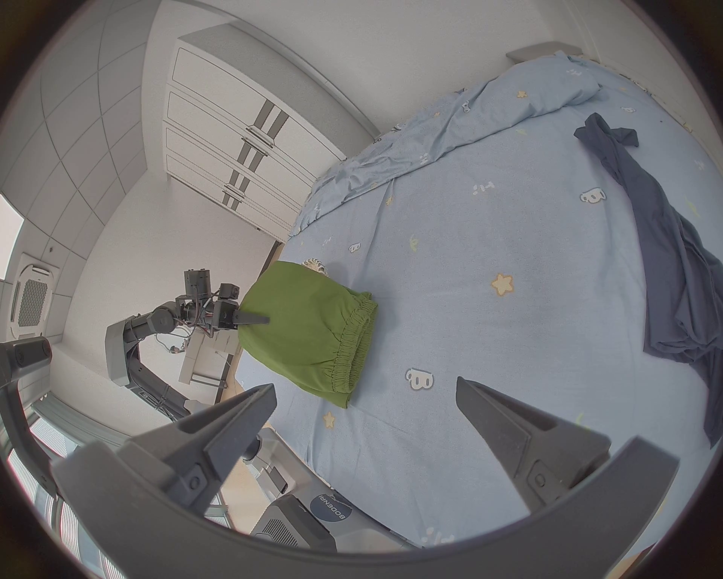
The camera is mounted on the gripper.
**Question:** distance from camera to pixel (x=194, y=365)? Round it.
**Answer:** 235 cm

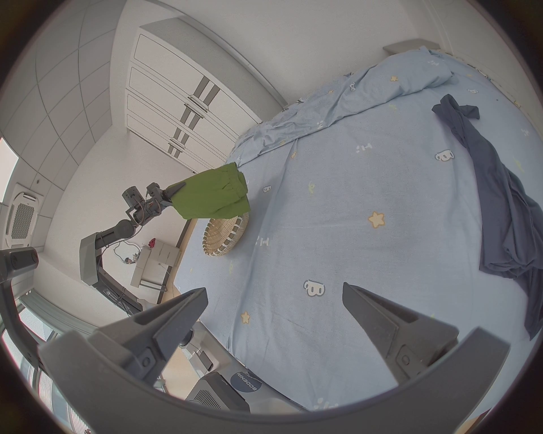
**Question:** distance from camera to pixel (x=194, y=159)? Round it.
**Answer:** 195 cm

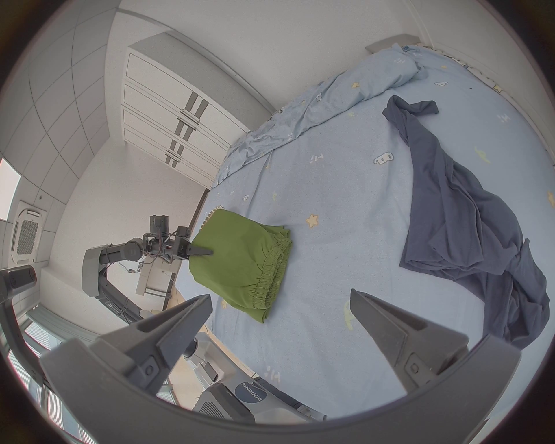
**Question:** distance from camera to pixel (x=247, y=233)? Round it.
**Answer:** 39 cm

